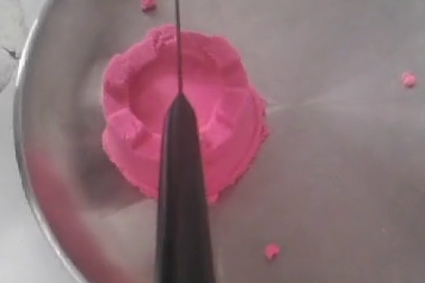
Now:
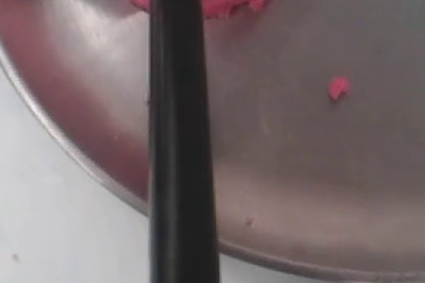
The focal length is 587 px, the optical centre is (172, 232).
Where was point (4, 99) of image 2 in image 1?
[34, 249]
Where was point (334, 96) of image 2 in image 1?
[269, 256]
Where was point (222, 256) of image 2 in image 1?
out of view
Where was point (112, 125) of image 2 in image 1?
[116, 271]
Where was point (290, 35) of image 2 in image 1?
[239, 214]
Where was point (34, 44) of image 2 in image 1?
[62, 213]
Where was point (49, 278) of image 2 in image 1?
out of view
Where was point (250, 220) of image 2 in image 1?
out of view
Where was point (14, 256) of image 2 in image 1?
out of view
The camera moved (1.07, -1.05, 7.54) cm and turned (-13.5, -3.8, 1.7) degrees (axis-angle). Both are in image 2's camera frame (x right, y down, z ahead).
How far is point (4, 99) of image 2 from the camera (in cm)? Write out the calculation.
Match in image 1: (34, 249)
Lens distortion: small
Corrected for the turn = (34, 249) rotated by (13.5, 3.8, -1.7) degrees = (71, 113)
Parallax in x = 71 - 4 = 67 px
Pixels from centre = 71 - 172 = -101 px
Depth = (focal length * move right - pixels from centre * move ahead) / parallax = (587 * 1.07 - (-101) * 7.54) / 67 = (628.09 - (-761.54)) / 67 = 1389.63 / 67 = 20.7 cm
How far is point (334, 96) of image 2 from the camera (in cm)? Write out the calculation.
Match in image 1: (269, 256)
Lens distortion: small
Corrected for the turn = (269, 256) rotated by (13.5, 3.8, -1.7) degrees = (311, 112)
Parallax in x = 311 - 334 = -23 px
Pixels from centre = 311 - 172 = 139 px
Depth = (focal length * move right - pixels from centre * move ahead) / parallax = (587 * 1.07 - 139 * 7.54) / (-23) = (628.09 - 1048.06) / (-23) = -419.97 / (-23) = 18.3 cm
